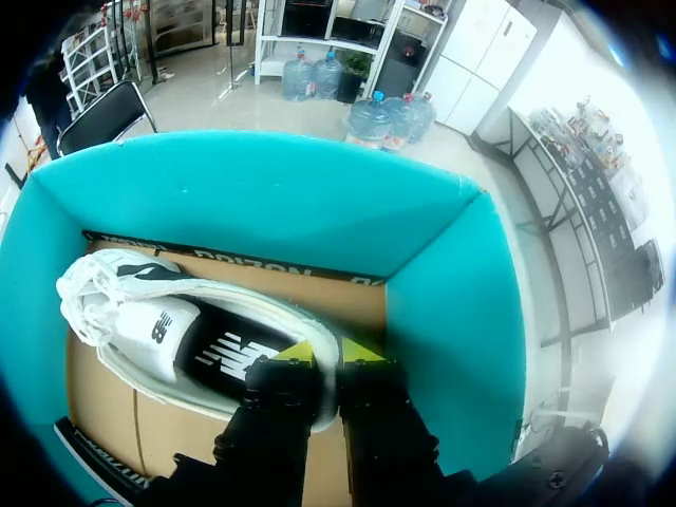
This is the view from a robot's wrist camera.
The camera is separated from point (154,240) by 167 mm.
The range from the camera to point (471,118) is 1819 mm.
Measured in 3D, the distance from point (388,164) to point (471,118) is 2812 mm.
